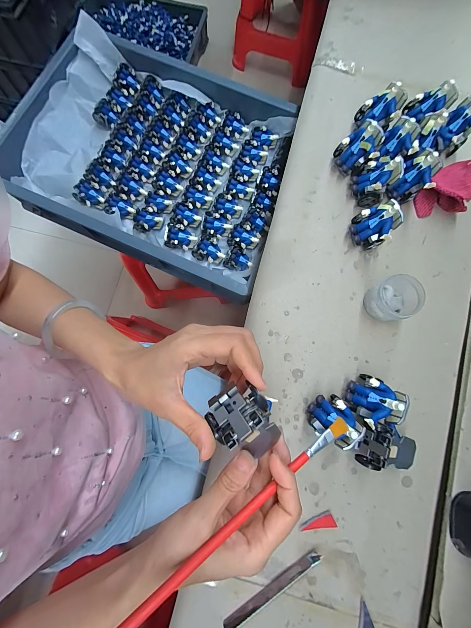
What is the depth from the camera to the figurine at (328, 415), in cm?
29.5
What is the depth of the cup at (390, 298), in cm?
33.1
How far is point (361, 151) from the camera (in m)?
0.343
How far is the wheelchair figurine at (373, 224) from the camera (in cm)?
34.0
